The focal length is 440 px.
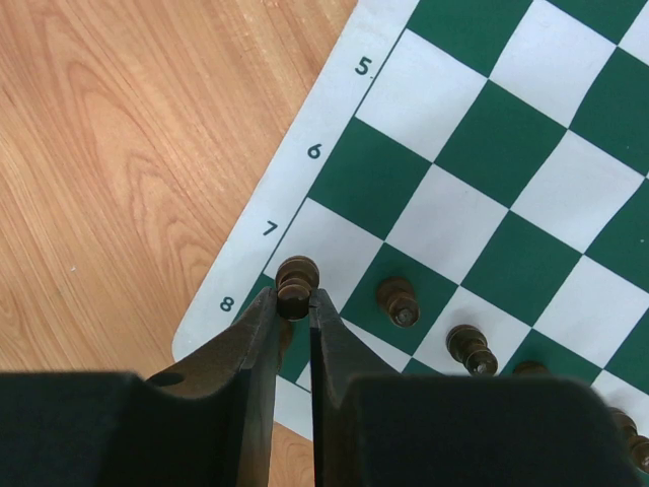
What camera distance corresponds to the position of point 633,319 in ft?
0.614

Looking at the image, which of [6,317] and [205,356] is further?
[6,317]

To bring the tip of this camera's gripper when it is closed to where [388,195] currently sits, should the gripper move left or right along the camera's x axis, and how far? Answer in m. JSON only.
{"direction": "right", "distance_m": 0.036}

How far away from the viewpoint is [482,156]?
0.575ft

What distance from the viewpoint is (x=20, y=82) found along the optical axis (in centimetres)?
17.1

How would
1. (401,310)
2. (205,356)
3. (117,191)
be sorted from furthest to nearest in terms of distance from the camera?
(117,191) > (401,310) > (205,356)

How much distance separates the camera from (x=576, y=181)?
177mm

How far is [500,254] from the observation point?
0.182 metres

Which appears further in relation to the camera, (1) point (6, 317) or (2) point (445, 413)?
(1) point (6, 317)

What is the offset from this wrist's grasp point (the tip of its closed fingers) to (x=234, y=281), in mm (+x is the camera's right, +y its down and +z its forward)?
(-28, -2, 35)

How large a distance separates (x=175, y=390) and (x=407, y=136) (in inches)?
5.38

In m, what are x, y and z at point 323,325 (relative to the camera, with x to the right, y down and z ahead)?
(0.000, 0.020, 0.105)

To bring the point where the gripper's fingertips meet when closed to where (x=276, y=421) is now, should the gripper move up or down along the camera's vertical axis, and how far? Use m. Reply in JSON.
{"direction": "down", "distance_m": 0.061}

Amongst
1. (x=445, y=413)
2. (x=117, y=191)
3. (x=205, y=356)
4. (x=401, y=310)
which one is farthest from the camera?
(x=117, y=191)

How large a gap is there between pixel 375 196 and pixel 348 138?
26mm

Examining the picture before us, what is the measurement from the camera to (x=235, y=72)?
0.171m

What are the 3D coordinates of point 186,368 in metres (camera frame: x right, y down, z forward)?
(-0.025, 0.023, 0.078)

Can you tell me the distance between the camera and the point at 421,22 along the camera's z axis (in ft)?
0.547

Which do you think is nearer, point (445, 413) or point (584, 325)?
point (445, 413)

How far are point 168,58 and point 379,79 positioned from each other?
0.084 m

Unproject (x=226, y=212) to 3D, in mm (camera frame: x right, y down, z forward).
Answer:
(-41, -13, 180)

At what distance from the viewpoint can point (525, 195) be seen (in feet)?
0.584

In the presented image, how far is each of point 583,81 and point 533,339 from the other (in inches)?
4.17

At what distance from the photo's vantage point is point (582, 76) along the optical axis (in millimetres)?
170

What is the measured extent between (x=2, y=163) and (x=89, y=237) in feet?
0.153

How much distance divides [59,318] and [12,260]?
32 mm

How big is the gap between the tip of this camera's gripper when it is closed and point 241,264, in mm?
43
